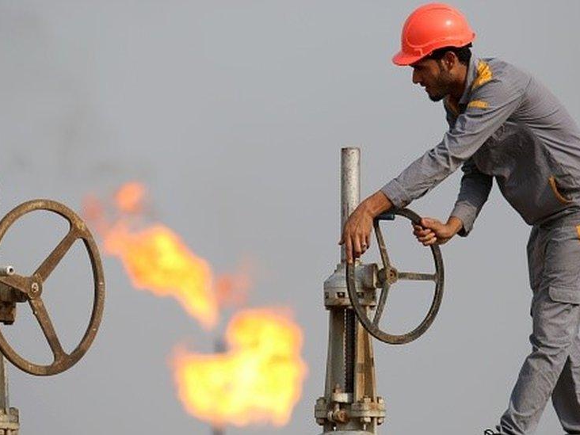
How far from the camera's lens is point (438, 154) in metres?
11.4

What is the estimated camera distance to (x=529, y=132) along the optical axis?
1181 centimetres

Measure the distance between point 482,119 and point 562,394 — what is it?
1558 mm

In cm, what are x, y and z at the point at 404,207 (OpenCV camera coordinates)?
(56, -5, 1157)

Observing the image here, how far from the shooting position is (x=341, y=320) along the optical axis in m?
18.3

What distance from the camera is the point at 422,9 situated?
12073 mm

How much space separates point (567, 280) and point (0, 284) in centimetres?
441

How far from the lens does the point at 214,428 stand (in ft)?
123

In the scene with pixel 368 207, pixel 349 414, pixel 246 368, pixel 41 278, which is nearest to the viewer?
pixel 368 207

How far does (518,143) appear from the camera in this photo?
1188cm

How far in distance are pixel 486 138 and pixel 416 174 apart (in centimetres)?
40

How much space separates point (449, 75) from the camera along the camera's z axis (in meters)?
11.7

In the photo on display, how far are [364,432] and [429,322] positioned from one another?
493cm

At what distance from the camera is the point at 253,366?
22.2 metres

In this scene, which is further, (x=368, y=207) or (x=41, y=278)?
(x=41, y=278)

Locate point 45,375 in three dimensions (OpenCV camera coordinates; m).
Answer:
(-1.41, 0.91, 13.71)

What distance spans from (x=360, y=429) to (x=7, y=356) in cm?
504

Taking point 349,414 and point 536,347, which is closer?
point 536,347

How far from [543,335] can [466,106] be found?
1191mm

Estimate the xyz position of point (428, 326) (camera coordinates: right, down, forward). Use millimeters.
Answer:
(743, 587, 12721)

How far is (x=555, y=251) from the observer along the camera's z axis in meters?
11.8

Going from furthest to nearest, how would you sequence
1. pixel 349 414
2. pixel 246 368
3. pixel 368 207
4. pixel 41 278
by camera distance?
pixel 246 368 > pixel 349 414 > pixel 41 278 > pixel 368 207
